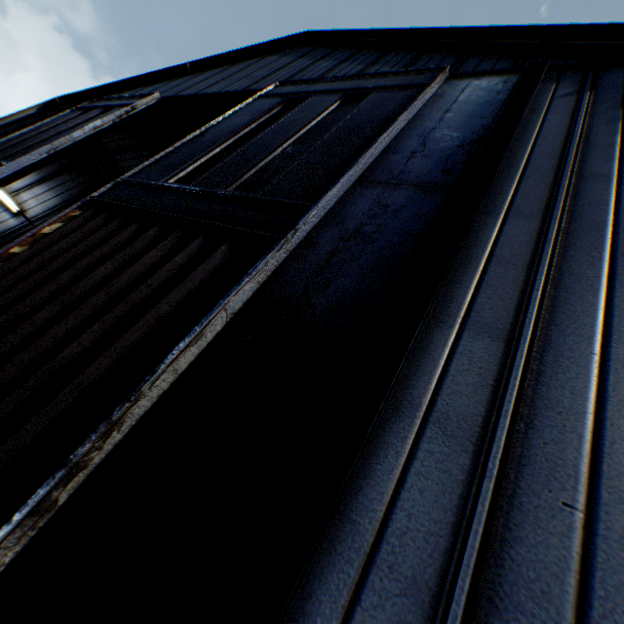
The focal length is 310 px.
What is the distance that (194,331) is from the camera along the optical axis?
2.86 metres

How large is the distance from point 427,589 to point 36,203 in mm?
23097

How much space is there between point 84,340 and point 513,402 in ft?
12.7

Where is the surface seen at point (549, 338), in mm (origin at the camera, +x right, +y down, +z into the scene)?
(1806, 204, 2373)

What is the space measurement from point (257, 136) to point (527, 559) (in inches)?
277

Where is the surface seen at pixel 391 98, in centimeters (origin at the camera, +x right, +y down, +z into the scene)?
(156, -419, 613)

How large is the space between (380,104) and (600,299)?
5.36 meters

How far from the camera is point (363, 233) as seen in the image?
12.1 ft

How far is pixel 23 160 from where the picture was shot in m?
9.00

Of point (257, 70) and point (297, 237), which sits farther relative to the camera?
point (257, 70)

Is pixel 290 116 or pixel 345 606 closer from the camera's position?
pixel 345 606

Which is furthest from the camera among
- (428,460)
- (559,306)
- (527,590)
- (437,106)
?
(437,106)

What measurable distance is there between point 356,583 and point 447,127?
19.7 feet

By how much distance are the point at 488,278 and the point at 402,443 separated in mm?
1759

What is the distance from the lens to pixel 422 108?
5.88 metres

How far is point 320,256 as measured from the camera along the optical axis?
3.55 meters

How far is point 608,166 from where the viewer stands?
3.62 metres

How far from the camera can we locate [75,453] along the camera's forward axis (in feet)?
7.45

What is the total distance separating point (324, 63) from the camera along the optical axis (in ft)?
33.5

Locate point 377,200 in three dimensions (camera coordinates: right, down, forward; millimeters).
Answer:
(863, -1463, 4090)

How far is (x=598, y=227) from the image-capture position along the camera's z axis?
3021 millimetres

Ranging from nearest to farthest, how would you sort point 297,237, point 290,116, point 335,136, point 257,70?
point 297,237
point 335,136
point 290,116
point 257,70
